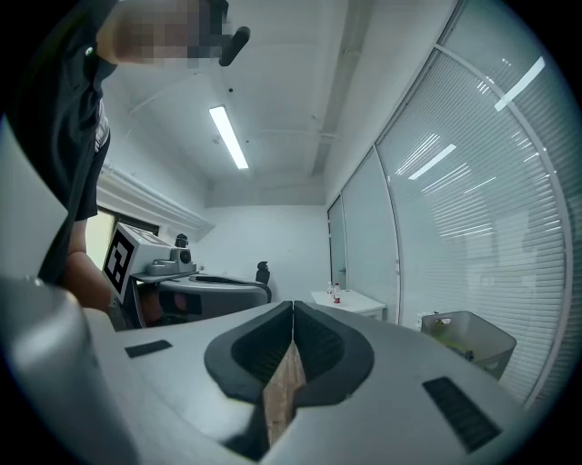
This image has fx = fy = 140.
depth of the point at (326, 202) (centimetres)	325.4
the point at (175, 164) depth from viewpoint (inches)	81.2
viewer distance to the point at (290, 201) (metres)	3.262
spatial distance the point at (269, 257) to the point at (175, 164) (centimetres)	276.6
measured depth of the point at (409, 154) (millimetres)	779
